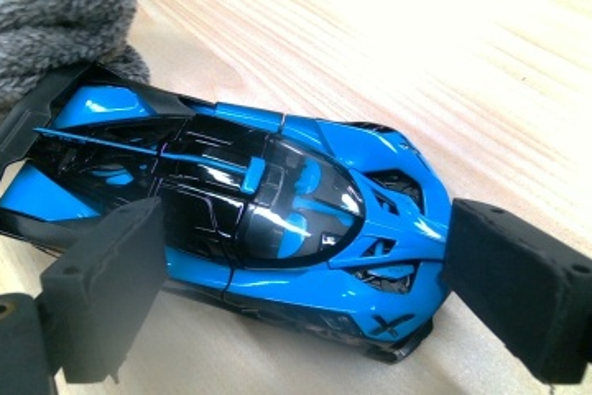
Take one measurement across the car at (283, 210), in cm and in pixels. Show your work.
Actual span ≈ 13.8 cm
Edge pixels: (7, 119), (441, 262)
Span in the image = sqrt((441 - 7)^2 + (262 - 119)^2) = 457 px
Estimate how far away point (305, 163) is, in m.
0.104
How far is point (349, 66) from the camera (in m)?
0.162
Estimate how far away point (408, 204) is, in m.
0.098
